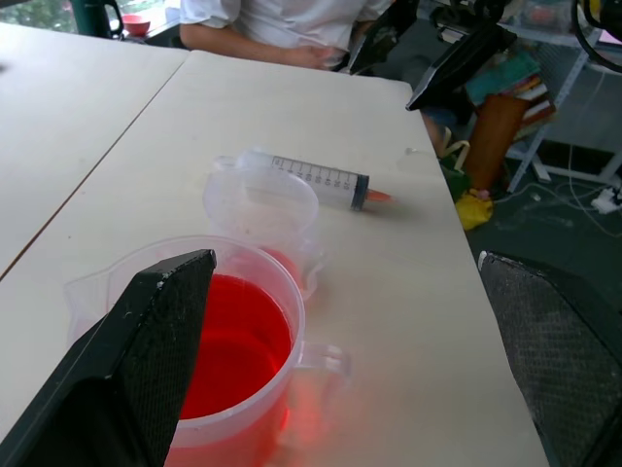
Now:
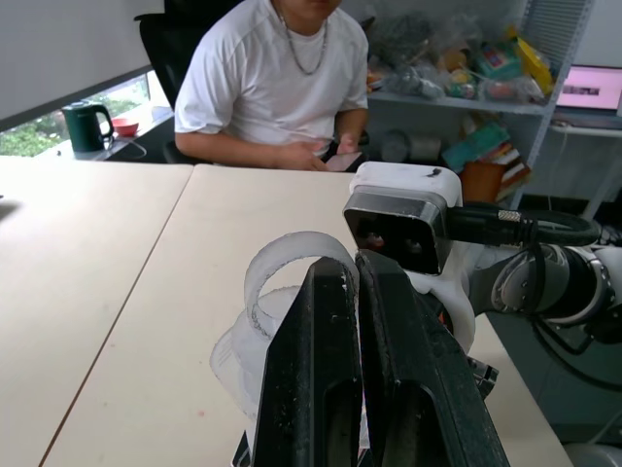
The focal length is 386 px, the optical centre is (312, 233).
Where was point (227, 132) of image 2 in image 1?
[234, 29]
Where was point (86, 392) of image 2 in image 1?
[52, 225]
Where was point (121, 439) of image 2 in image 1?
[80, 263]
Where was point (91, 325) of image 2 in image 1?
[66, 174]
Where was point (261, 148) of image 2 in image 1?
[268, 48]
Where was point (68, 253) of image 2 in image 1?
[52, 113]
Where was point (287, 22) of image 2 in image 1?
out of view
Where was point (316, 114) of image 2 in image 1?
[331, 17]
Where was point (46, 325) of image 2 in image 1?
[22, 169]
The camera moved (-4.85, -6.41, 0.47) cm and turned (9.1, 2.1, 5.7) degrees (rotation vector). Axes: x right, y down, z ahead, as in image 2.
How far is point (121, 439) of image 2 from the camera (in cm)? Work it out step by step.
Match in image 1: (80, 263)
Lens distortion: small
With the camera's turn undone = (80, 263) rotated by (-9.1, -2.1, -5.7) degrees = (60, 353)
Disparity in y = 353 - 439 = -86 px
Pixels from centre = 353 - 233 = 120 px
Depth = (focal length * move down - pixels from centre * move ahead) / disparity = (386 * (-6.41) - 120 * 0.47) / (-86) = (-2474.26 - 56.4) / (-86) = -2530.66 / (-86) = 29.4 cm
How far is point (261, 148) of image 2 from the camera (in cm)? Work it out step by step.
Match in image 1: (268, 48)
Lens distortion: small
With the camera's turn undone = (268, 48) rotated by (-9.1, -2.1, -5.7) degrees = (242, 123)
Disparity in y = 123 - 148 = -25 px
Pixels from centre = 123 - 233 = -110 px
Depth = (focal length * move down - pixels from centre * move ahead) / disparity = (386 * (-6.41) - (-110) * 0.47) / (-25) = (-2474.26 - (-51.7)) / (-25) = -2422.56 / (-25) = 96.9 cm
